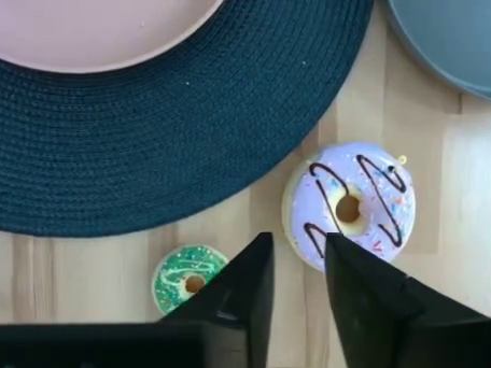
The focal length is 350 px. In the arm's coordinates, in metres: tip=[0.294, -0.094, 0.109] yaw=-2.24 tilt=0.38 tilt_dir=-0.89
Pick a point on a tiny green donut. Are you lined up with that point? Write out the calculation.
Tiny green donut: at (190, 281)
Where the gripper would land: (273, 223)
Error right in the picture ≈ -0.052 m
Error up in the picture ≈ -0.033 m
Picture right, in the arm's axes = (cos(yaw), sin(yaw)) = (cos(-2.24), sin(-2.24)) = (-0.620, -0.784)
Picture up, in the arm's axes = (-sin(yaw), cos(yaw)) = (0.784, -0.620)
Move = error right × picture right + error up × picture up = -0.052 × (-0.620, -0.784) + (-0.033) × (0.784, -0.620) = (0.006, 0.061) m
New position = tip + move = (0.294, -0.094) + (0.006, 0.061) = (0.300, -0.033) m
Distance to move = √(0.006² + 0.061²) = 0.061 m
Lined up (within 0.02 m)? 0.061 ≥ 0.02, so no
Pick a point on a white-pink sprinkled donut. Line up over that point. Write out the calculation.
White-pink sprinkled donut: at (350, 208)
Where the gripper would land: (273, 223)
Error right in the picture ≈ 0.045 m
Error up in the picture ≈ 0.010 m
Picture right, in the arm's axes = (cos(yaw), sin(yaw)) = (cos(-2.24), sin(-2.24)) = (-0.620, -0.784)
Picture up, in the arm's axes = (-sin(yaw), cos(yaw)) = (0.784, -0.620)
Move = error right × picture right + error up × picture up = 0.045 × (-0.620, -0.784) + 0.010 × (0.784, -0.620) = (-0.020, -0.041) m
New position = tip + move = (0.294, -0.094) + (-0.020, -0.041) = (0.274, -0.135) m
Distance to move = √((-0.020)² + (-0.041)²) = 0.046 m
Already lined up (within 0.02 m)? 0.046 ≥ 0.02, so no
